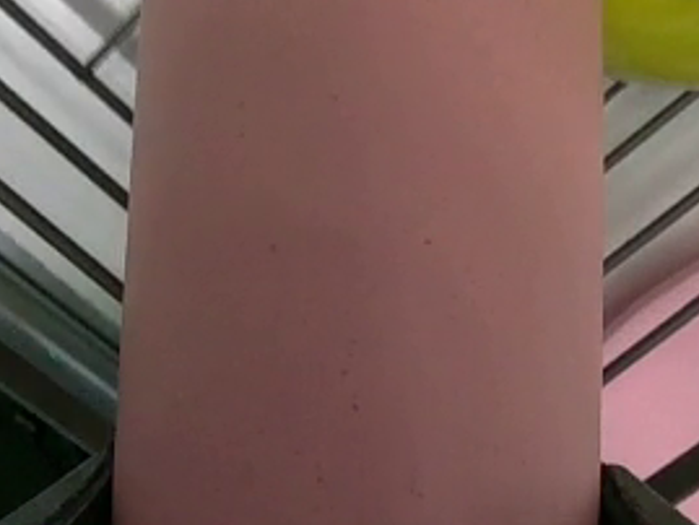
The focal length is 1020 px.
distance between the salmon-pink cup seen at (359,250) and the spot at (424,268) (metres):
0.008
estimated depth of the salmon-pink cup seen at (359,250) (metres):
0.115
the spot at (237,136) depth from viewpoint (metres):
0.123
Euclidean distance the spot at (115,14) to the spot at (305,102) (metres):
0.156
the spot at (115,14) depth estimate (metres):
0.261
